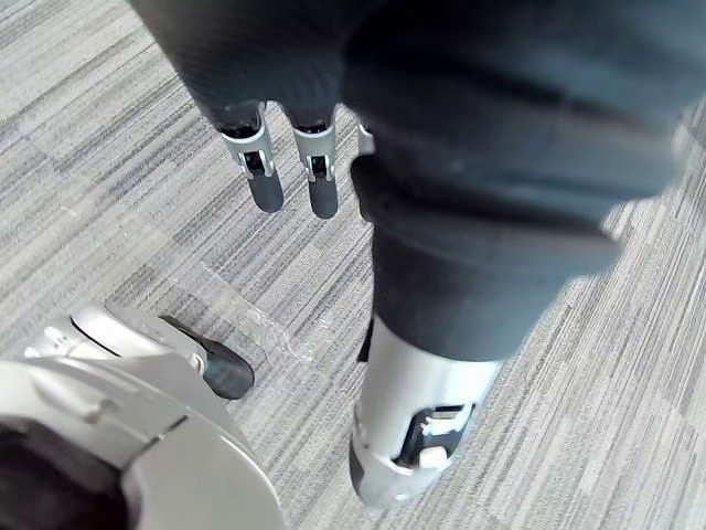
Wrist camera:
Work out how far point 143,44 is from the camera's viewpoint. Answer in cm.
58.5
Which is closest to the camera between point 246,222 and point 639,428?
point 246,222
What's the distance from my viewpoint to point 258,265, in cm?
58.6
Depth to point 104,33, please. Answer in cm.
56.6
